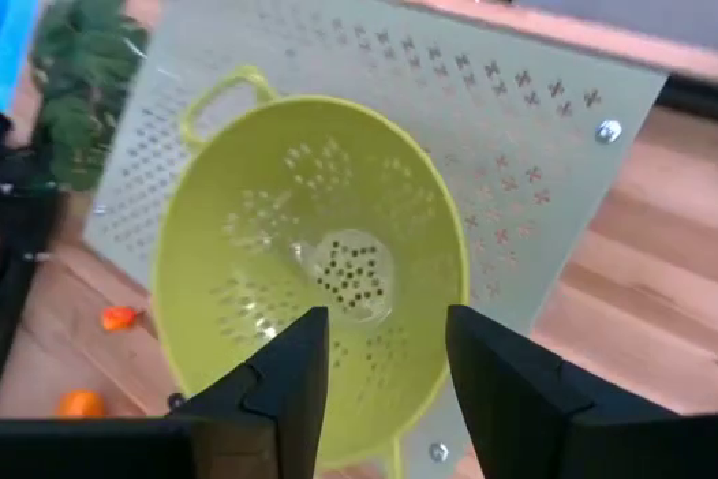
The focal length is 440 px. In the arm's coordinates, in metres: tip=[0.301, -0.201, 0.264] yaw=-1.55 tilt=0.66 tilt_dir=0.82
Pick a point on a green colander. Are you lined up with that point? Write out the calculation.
Green colander: at (311, 220)
Where the gripper would land, going straight down: (494, 303)
Offset right in the picture ≈ -0.094 m
Offset up in the picture ≈ 0.045 m
Picture right, in the arm's axes = (cos(yaw), sin(yaw)) = (cos(-1.55), sin(-1.55)) = (0.021, -1.000)
Picture up, in the arm's axes = (-sin(yaw), cos(yaw)) = (1.000, 0.021)
Move = offset right × picture right + offset up × picture up = -0.094 × (0.021, -1.000) + 0.045 × (1.000, 0.021) = (0.043, 0.095) m
Target = tip + move = (0.301, -0.201) + (0.043, 0.095) = (0.344, -0.106) m
Length of the move = √(0.043² + 0.095²) = 0.104 m
Lined up (within 0.02 m)? 0.104 ≥ 0.02, so no
